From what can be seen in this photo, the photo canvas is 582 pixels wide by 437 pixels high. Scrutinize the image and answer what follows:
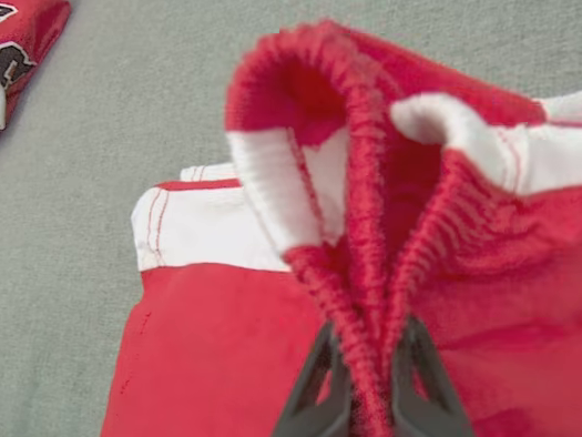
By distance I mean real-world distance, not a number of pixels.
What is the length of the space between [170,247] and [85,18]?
305mm

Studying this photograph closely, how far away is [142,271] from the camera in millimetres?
290

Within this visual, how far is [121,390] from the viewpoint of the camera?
0.863 ft

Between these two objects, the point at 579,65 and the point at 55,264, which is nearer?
the point at 579,65

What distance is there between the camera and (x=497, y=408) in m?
0.129

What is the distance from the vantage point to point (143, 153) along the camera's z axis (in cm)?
34.4

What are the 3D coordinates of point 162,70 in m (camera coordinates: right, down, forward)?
(-0.079, -0.091, 0.366)

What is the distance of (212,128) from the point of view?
308mm

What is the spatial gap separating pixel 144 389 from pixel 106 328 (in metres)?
0.074

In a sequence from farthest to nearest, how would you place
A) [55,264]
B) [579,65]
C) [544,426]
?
[55,264] → [579,65] → [544,426]

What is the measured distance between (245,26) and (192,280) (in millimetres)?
154

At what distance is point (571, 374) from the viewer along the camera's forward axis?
0.133 meters

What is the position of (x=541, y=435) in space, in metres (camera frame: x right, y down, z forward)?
(0.064, 0.055, 0.128)

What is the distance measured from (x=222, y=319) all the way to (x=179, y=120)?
0.475ft

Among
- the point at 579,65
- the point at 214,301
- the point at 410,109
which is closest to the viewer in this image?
the point at 410,109

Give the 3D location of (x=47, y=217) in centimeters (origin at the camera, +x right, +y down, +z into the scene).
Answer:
(-16.6, 0.1, 39.6)

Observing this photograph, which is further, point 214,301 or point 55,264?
point 55,264

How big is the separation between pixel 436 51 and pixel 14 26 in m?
0.393

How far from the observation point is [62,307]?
347mm

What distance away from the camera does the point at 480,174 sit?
94mm

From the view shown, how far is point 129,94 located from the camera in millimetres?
381

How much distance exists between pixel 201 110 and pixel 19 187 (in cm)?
20.3

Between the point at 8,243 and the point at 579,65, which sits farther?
the point at 8,243
